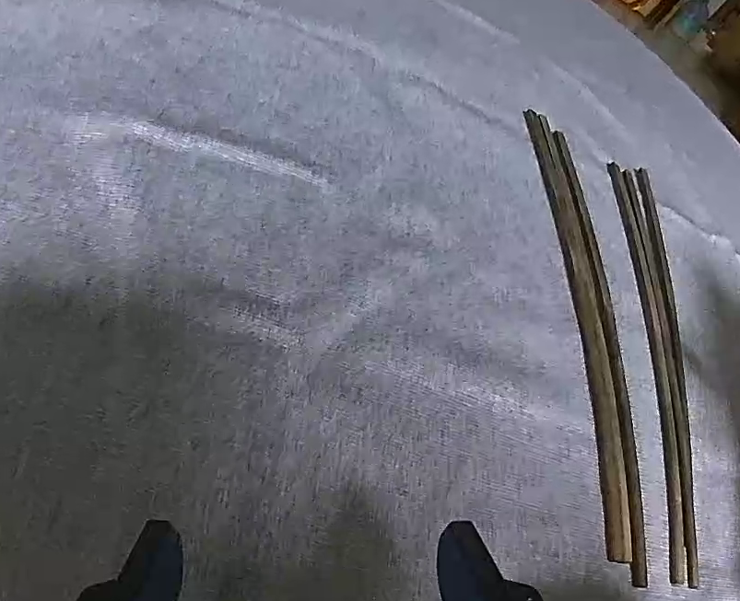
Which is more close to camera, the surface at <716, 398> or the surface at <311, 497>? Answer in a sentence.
The surface at <311, 497> sits closer.
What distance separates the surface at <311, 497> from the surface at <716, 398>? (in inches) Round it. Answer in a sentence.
It comes to 9 inches.
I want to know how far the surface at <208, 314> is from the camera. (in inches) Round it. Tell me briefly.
Approximately 6 inches.
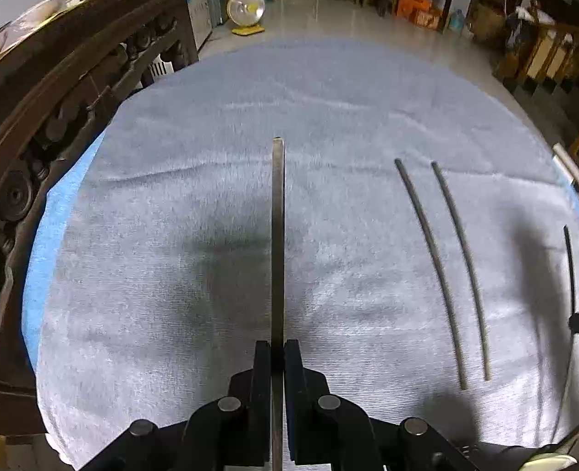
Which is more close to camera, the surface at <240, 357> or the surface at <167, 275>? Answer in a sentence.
The surface at <240, 357> sits closer.
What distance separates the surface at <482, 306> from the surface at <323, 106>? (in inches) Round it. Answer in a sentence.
It comes to 12 inches.
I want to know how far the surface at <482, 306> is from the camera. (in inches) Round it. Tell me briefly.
Approximately 9 inches.
